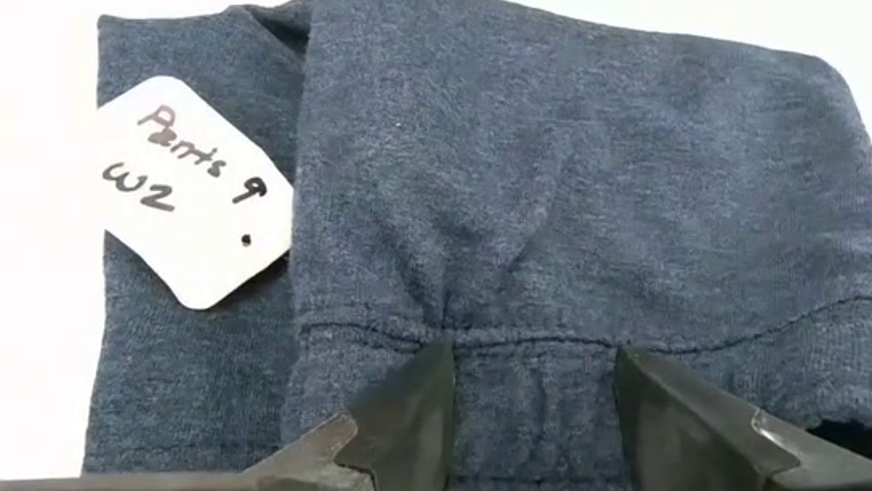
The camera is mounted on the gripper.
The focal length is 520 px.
Side offset from my fingertips to the white tag at (191, 188)? I need it in cm. left: 8.5
how far till the fingertips are even with the white tag at (191, 188)
I need it in cm. Leave out the unit. 3.5
